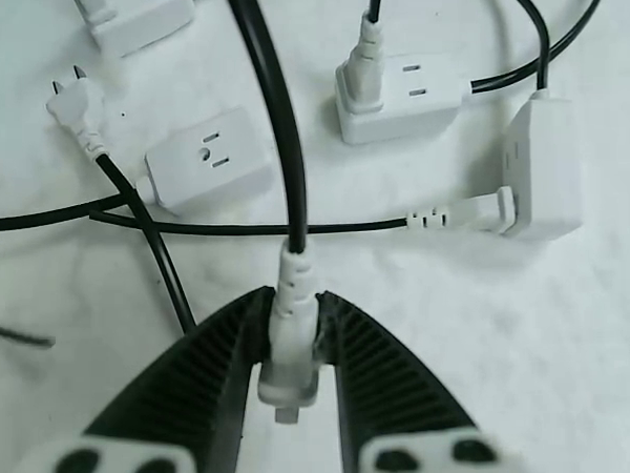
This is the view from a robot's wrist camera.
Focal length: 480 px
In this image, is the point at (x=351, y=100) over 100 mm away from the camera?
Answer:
Yes
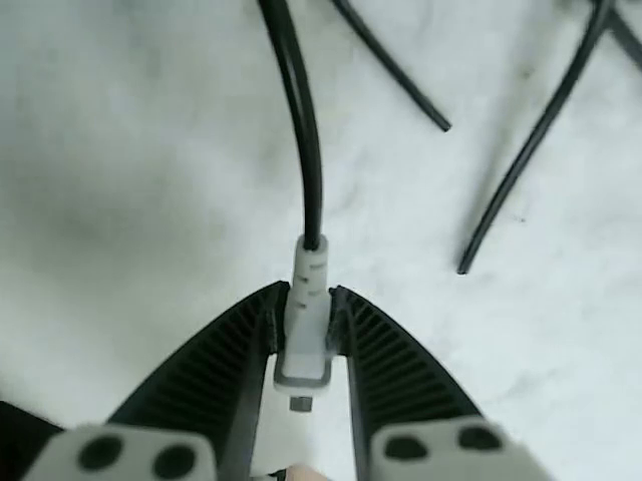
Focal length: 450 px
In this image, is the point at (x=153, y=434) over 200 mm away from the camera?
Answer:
No
